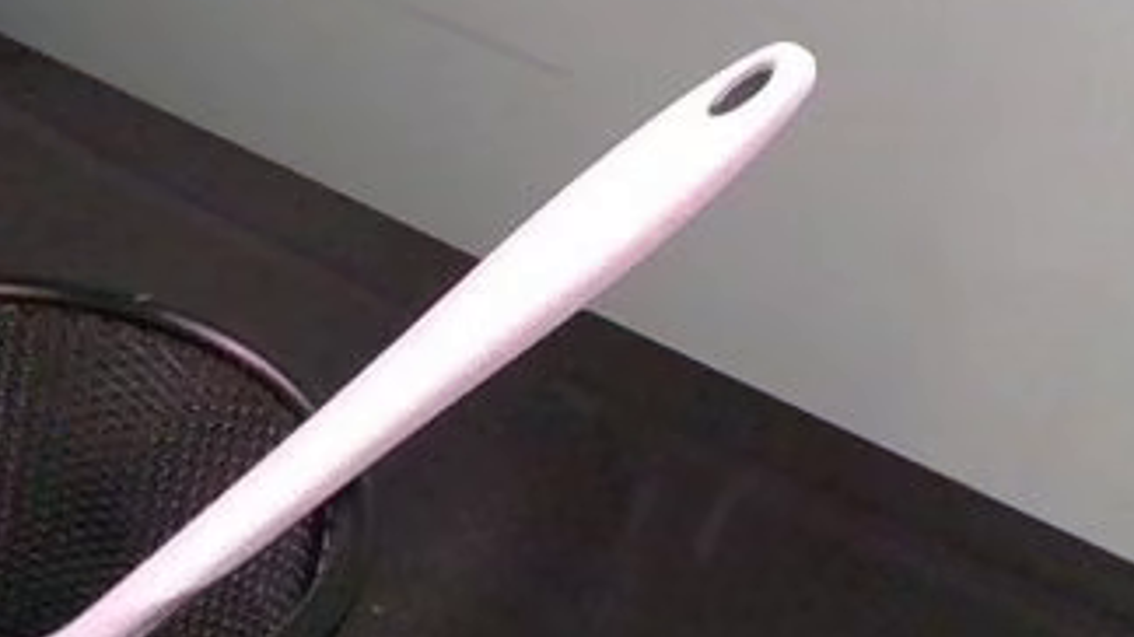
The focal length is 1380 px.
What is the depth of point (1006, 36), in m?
0.67
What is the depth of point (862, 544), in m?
0.39
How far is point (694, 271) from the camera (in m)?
0.77
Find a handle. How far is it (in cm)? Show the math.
Location: (617, 211)
Endpoints: (411, 330), (464, 395)
Span in the image = √((464 − 411)² + (395 − 330)²) = 84 px
Actual span ≈ 1.2 cm
Depth = focal length × actual span ÷ span in the image = 1380 × 1.2 ÷ 84 = 19.7 cm
